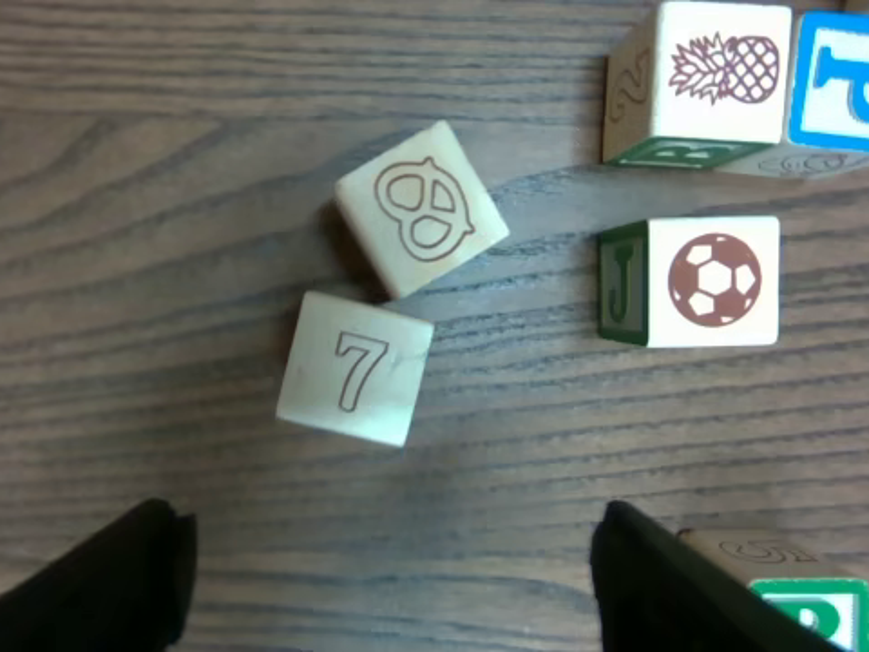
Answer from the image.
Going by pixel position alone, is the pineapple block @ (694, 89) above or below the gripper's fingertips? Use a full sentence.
In the shot, the pineapple block @ (694, 89) is above the gripper's fingertips.

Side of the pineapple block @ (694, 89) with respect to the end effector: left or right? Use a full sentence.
With the gripper as reference, the pineapple block @ (694, 89) sits to the right.

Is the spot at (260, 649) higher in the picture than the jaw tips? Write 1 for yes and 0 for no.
0.

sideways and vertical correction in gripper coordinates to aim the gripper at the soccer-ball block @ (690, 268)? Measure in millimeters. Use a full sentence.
To line the gripper up with the soccer-ball block @ (690, 268) in its own frame, it should move 72 millimeters right and 26 millimeters up.

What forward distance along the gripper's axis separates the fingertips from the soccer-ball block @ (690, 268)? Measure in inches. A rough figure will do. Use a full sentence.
The gripper's remaining advance to be level with the soccer-ball block @ (690, 268) is 2 inches.

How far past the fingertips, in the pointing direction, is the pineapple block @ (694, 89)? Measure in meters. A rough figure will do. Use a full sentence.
Looking down the gripper's axis, the fingertips are behind the pineapple block @ (694, 89) by 0.07 meters.

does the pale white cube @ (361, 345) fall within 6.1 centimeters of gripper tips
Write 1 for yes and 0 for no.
1

